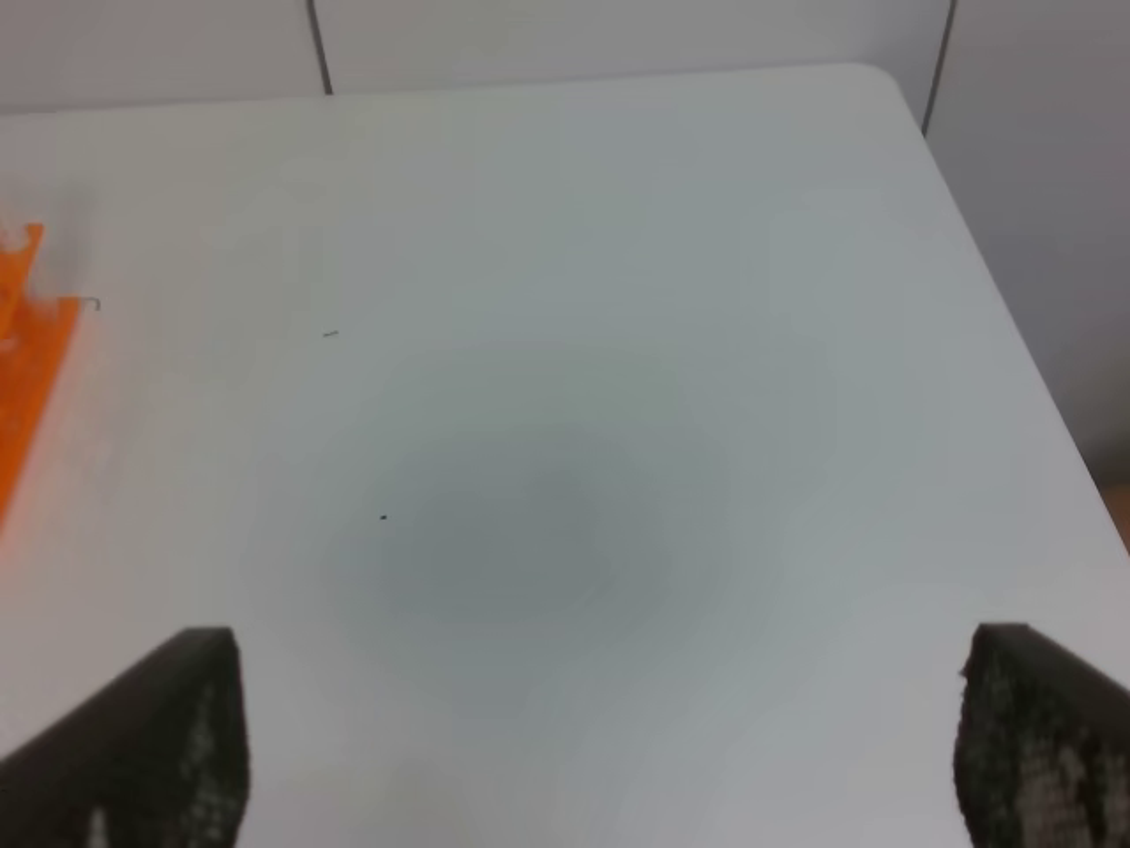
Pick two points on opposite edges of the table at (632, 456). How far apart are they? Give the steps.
Real size: about 46.4 cm
Opposite edges: (32, 456), (1079, 456)
Size in the image = 1079 - 32 = 1047 px
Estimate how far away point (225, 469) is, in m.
0.481
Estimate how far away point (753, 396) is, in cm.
50.2
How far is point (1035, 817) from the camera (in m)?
0.097
